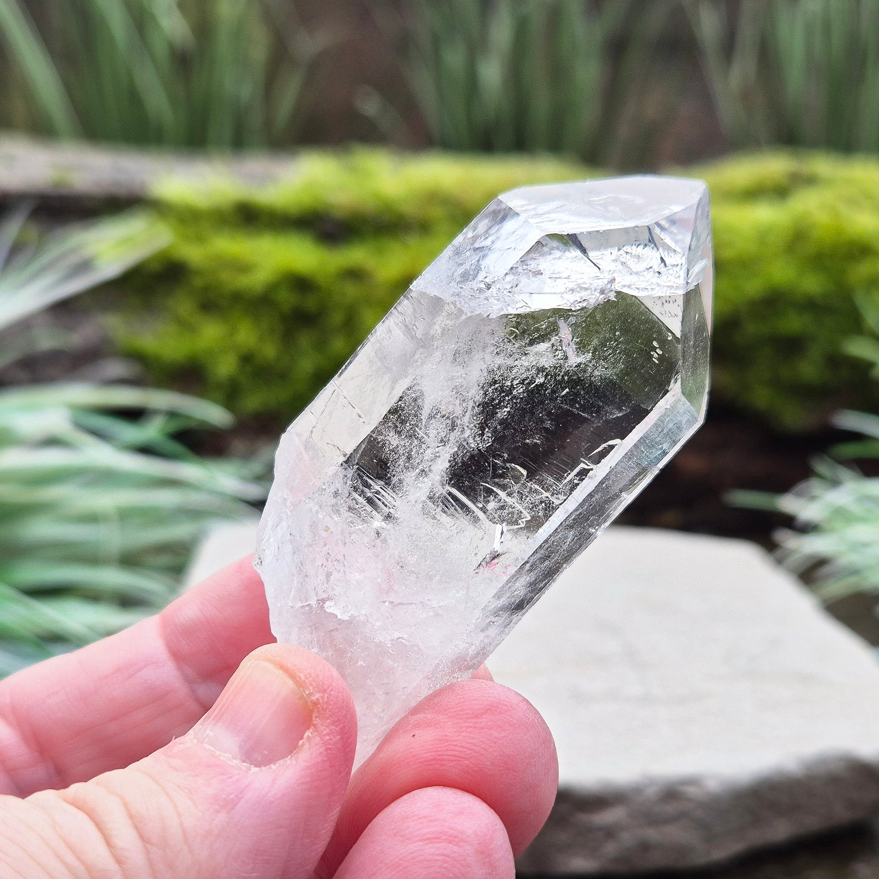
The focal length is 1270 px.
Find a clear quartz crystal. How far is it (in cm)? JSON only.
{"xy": [489, 432], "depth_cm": 15.4}
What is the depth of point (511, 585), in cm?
16.0
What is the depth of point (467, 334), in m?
0.154
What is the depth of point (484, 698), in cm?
15.9
